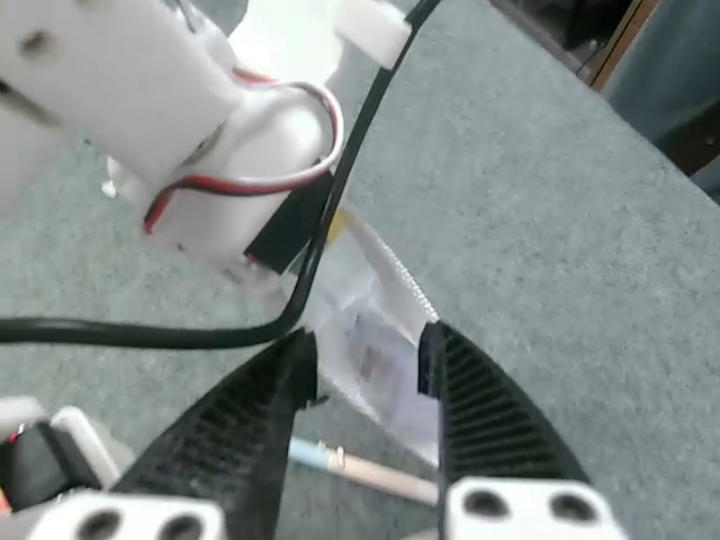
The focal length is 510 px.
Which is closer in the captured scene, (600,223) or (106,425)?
(106,425)

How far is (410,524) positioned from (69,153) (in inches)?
13.50

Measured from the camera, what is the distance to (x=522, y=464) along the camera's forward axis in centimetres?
8.5

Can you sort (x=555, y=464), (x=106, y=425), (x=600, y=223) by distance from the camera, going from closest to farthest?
(x=555, y=464), (x=106, y=425), (x=600, y=223)

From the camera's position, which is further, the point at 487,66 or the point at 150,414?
the point at 487,66

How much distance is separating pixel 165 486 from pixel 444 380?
0.186ft

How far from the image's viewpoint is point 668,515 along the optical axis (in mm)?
299

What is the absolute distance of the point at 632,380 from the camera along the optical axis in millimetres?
336

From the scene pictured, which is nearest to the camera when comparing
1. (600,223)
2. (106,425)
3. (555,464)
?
(555,464)

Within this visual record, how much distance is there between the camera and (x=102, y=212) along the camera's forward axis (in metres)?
0.35

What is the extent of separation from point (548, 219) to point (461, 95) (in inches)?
5.46

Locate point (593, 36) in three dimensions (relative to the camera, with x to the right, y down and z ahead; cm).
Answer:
(63.6, -66.3, 144.4)

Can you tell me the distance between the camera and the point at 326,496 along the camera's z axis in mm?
285

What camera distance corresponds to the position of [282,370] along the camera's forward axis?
0.12 m

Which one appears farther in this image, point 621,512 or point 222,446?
point 621,512

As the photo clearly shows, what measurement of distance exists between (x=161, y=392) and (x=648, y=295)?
33.5cm

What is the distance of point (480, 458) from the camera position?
86 millimetres

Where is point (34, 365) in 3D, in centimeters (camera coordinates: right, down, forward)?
(-19.7, 5.6, 29.9)

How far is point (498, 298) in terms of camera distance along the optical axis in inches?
13.93

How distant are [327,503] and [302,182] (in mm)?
216

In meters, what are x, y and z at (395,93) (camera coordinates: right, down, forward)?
(0.023, -0.152, 0.436)

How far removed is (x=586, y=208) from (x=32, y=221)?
0.40 meters

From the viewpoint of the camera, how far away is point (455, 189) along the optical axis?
395 millimetres
